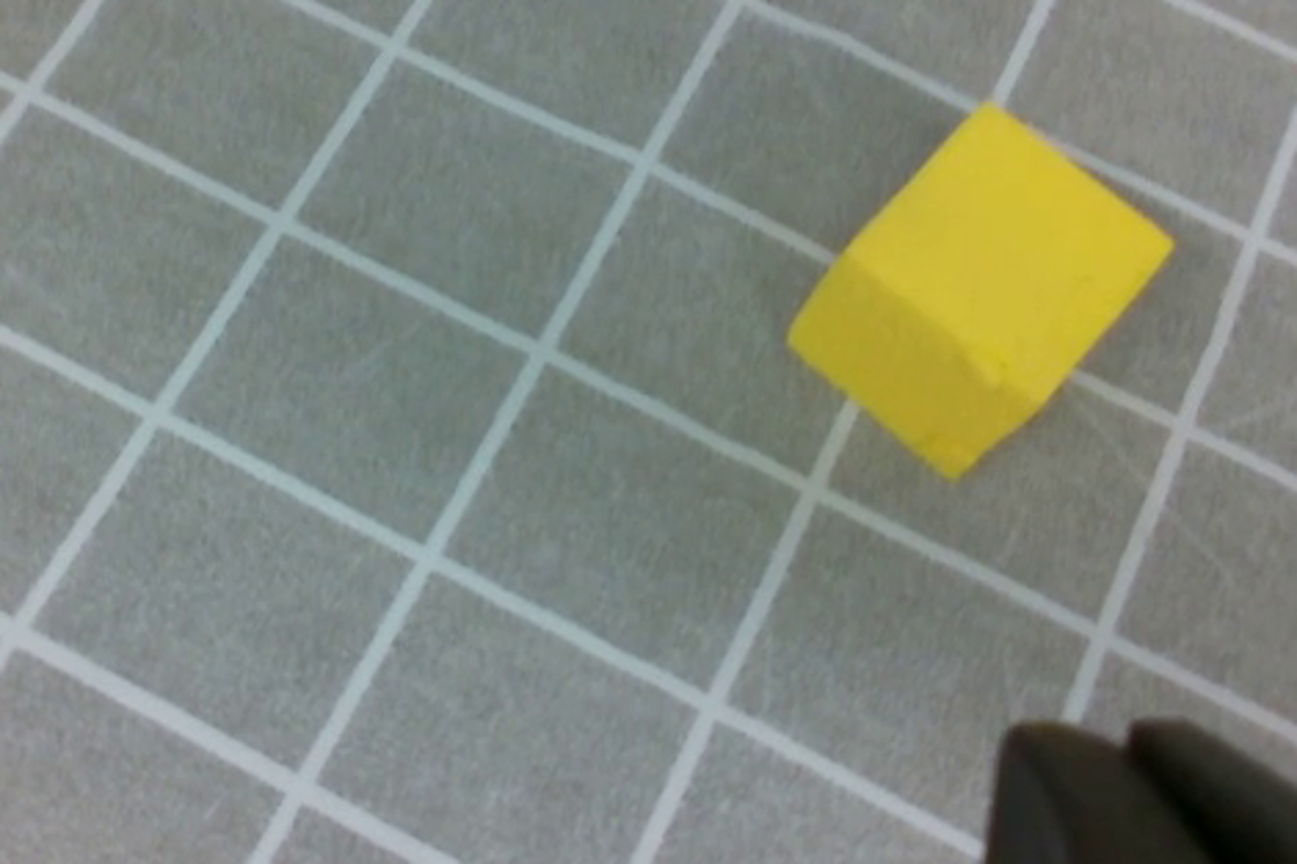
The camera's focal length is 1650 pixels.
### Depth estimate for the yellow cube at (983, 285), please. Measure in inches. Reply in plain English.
The yellow cube at (983, 285) appears at a camera distance of 9.4 inches.

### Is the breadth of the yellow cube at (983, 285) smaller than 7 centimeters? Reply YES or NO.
YES

